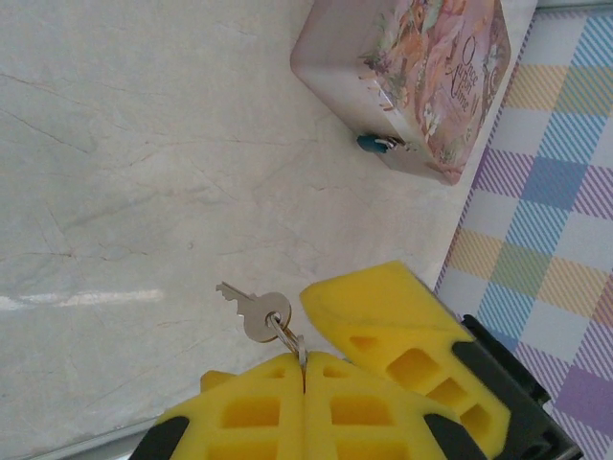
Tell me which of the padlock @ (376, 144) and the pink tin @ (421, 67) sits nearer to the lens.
The pink tin.
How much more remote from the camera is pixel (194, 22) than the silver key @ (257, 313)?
0.151 m.
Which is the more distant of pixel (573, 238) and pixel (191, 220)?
Pixel (573, 238).
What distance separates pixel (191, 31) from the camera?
0.252 m.
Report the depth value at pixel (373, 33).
0.268 m.
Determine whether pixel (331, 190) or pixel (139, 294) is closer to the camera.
Pixel (139, 294).
